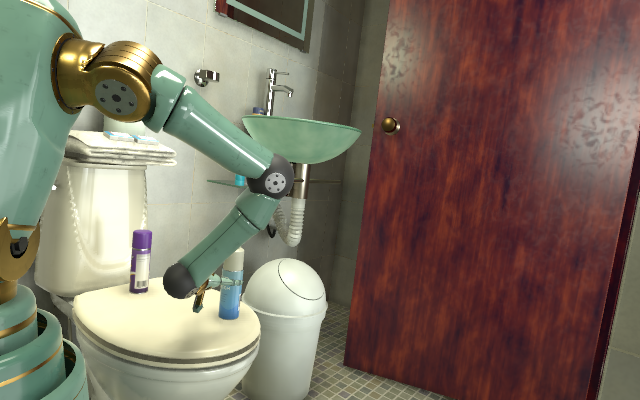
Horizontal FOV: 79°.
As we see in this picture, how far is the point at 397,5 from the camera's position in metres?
1.469

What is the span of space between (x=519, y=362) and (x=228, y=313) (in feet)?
3.557

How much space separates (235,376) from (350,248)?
1.489 meters

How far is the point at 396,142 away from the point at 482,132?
12.01 inches

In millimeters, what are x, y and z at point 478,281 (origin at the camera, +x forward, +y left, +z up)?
(1428, -578, -297)

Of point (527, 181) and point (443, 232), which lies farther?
point (443, 232)

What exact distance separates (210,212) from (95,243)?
0.539 m

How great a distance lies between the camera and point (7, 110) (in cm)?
48.2

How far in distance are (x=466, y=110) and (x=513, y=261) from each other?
1.844ft

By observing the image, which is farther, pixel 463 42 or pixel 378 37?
pixel 378 37

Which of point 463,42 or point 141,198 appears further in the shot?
point 463,42

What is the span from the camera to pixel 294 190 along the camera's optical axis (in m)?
1.533

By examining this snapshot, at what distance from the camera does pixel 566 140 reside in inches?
51.46

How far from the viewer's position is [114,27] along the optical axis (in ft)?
3.886

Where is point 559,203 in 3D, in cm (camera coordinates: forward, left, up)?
(132.5, -81.0, -1.2)

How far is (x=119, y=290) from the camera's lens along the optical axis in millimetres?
1037

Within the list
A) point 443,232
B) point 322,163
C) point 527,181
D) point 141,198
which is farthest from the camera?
point 322,163

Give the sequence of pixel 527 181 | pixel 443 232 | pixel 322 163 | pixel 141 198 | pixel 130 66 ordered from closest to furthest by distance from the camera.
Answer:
pixel 130 66 → pixel 141 198 → pixel 527 181 → pixel 443 232 → pixel 322 163

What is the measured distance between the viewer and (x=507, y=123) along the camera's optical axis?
1.365 m

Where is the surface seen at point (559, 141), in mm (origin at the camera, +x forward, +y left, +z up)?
(1314, -804, 196)

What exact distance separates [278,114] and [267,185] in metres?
1.183

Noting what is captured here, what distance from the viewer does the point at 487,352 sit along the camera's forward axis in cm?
143.1

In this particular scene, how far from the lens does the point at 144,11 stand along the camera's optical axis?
124.7 centimetres
